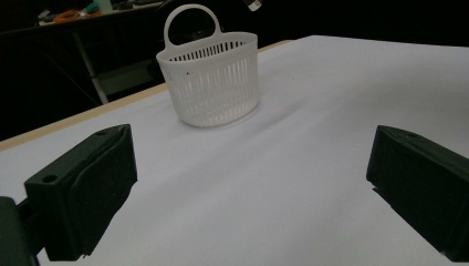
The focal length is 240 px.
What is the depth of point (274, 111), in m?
0.343
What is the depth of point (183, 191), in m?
0.233
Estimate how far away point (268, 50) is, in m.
0.626
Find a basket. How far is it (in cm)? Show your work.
Pixel: (209, 65)
Endpoints: (161, 66), (257, 63)
Size in pixels = √((257 - 161)² + (66 - 63)²) = 96 px
True size ≈ 12.2 cm
Depth = focal length · true size / size in pixels = 240 · 12.2 / 96 = 30.5 cm
